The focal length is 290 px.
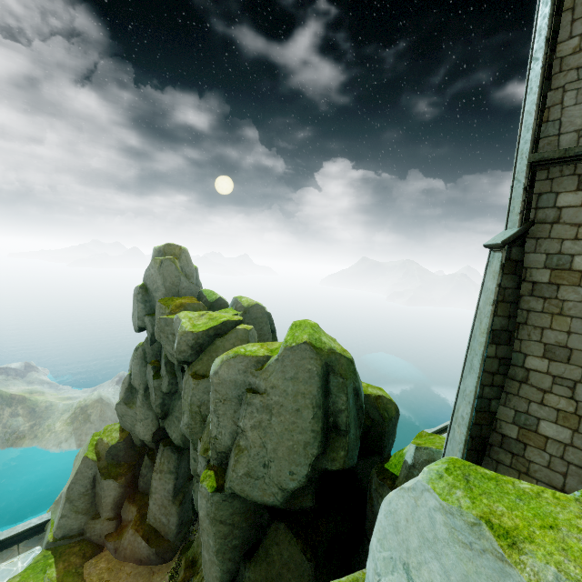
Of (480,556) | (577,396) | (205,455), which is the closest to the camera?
(480,556)

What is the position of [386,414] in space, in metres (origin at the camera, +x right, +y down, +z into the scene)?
(4.09, 5.25, 12.41)

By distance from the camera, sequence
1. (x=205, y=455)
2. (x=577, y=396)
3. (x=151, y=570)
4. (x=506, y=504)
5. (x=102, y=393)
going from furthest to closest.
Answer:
(x=102, y=393) → (x=151, y=570) → (x=205, y=455) → (x=577, y=396) → (x=506, y=504)

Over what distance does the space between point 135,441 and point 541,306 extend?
25415 mm

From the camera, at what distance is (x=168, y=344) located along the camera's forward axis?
16000mm

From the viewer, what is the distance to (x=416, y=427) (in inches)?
2923

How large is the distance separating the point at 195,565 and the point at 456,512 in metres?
16.2

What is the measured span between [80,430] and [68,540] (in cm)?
3404

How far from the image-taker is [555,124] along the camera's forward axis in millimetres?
6801

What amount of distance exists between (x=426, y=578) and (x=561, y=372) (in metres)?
5.95

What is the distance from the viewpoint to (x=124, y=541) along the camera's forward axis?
733 inches

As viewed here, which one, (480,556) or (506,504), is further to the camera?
(506,504)

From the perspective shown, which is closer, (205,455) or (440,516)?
(440,516)

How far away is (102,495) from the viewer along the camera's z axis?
19.7 metres

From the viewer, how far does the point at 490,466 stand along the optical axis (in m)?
7.48

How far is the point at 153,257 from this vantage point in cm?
2020

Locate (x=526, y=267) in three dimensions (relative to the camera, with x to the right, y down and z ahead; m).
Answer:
(5.84, -0.57, 7.21)

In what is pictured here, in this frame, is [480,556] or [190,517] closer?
[480,556]

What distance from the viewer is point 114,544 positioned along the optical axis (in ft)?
61.1

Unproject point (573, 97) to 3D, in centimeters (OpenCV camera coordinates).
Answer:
(640, -438, 659)

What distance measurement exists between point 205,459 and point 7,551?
820 inches

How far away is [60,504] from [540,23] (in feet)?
111

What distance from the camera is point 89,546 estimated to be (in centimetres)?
1895
